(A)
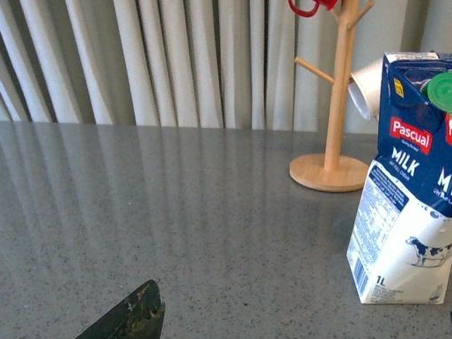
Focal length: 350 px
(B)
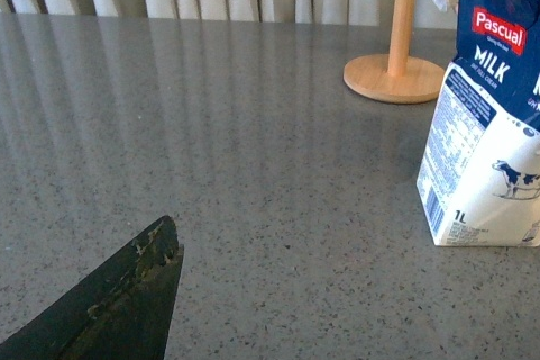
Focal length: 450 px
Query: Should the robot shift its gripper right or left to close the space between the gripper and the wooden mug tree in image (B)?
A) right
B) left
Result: A
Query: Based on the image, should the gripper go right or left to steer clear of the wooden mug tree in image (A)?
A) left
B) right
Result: A
